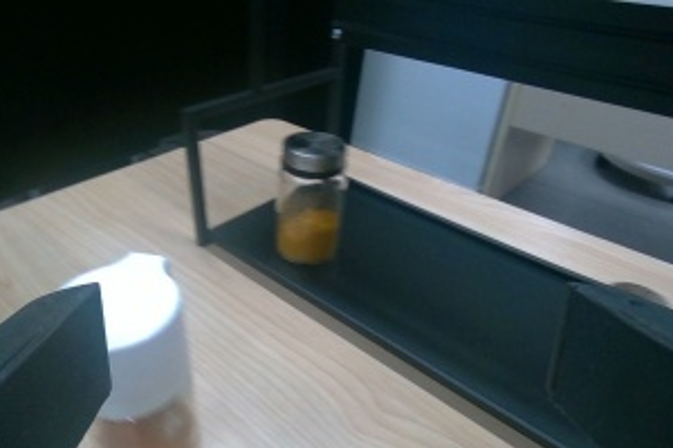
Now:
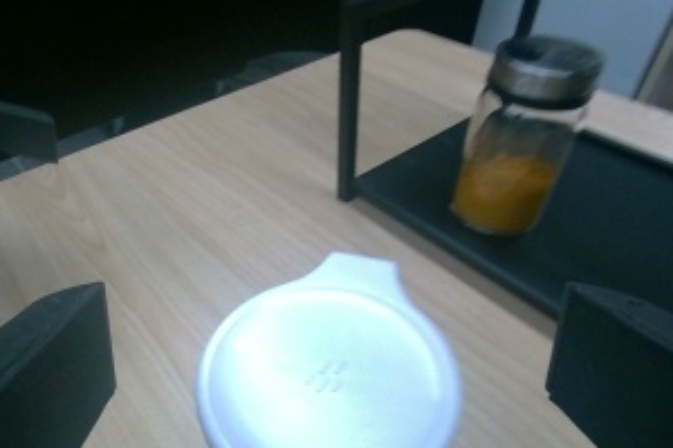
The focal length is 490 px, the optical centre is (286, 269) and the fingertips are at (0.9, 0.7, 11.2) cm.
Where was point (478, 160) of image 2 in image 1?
[285, 212]
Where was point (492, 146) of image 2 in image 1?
[291, 203]
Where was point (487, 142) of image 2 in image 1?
[289, 200]
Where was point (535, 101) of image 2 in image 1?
[309, 173]
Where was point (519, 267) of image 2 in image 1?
[313, 284]
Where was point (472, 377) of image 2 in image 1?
[275, 356]
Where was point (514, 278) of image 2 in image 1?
[311, 292]
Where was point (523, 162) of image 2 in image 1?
[313, 213]
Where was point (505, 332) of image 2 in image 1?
[302, 328]
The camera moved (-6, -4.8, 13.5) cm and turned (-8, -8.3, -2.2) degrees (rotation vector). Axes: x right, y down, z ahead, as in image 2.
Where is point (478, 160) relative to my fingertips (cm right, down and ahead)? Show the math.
Match in image 1: (285, 212)
Lens distortion: small
Corrected for the turn = (285, 212) rotated by (8, 8.3, 2.2) degrees = (361, 141)
Disparity in x = 361 − 478 = -117 px
Pixels from centre = 361 − 286 = 75 px
Depth = (focal length × move right − pixels from centre × move ahead) ÷ disparity = (490 × (-6) − 75 × 13.5) ÷ (-117) = (-2940 − 1012.5) ÷ (-117) = -3952.5 ÷ (-117) = 33.8 cm
Right of the camera = (x − centre x) × depth ÷ focal length = (478 − 286) × 33.8 ÷ 490 = 13.2 cm
Down from the camera = (y − centre y) × depth ÷ focal length = (160 − 269) × 33.8 ÷ 490 = -7.5 cm
From the fingertips = (right, down, depth) − fingertips = (13.2, -7.5, 33.8) − (0.9, 0.7, 11.2) = (12.3, -8.2, 22.6) cm
Would closing now pinch that exact spot? no
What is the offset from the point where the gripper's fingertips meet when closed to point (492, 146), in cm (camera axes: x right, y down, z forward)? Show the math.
Match in image 1: (291, 203)
Lens distortion: small
Corrected for the turn = (291, 203) rotated by (8, 8.3, 2.2) degrees = (368, 132)
Disparity in x = 368 − 492 = -124 px
Pixels from centre = 368 − 286 = 82 px
Depth = (focal length × move right − pixels from centre × move ahead) ÷ disparity = (490 × (-6) − 82 × 13.5) ÷ (-124) = (-2940 − 1107) ÷ (-124) = -4047 ÷ (-124) = 32.6 cm
Right of the camera = (x − centre x) × depth ÷ focal length = (492 − 286) × 32.6 ÷ 490 = 13.7 cm
Down from the camera = (y − centre y) × depth ÷ focal length = (146 − 269) × 32.6 ÷ 490 = -8.2 cm
From the fingertips = (right, down, depth) − fingertips = (13.7, -8.2, 32.6) − (0.9, 0.7, 11.2) = (12.8, -8.9, 21.4) cm
Would closing now pinch that exact spot? no
